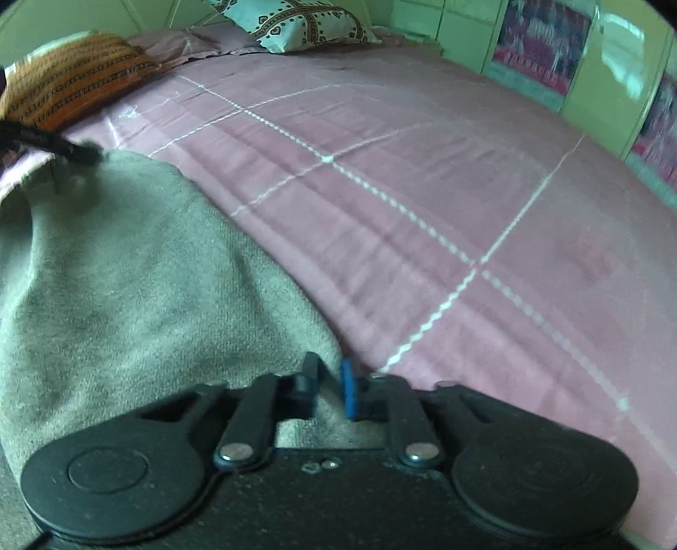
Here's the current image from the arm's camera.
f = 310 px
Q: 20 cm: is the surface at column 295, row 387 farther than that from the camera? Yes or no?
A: no
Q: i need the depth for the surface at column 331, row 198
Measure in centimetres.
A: approximately 22.1 cm
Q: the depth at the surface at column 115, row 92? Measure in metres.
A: approximately 0.355 m
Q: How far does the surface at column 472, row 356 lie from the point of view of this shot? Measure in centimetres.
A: approximately 16.1 cm
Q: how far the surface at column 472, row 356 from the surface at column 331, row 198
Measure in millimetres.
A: approximately 143 mm
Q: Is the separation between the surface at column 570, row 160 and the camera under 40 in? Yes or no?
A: yes
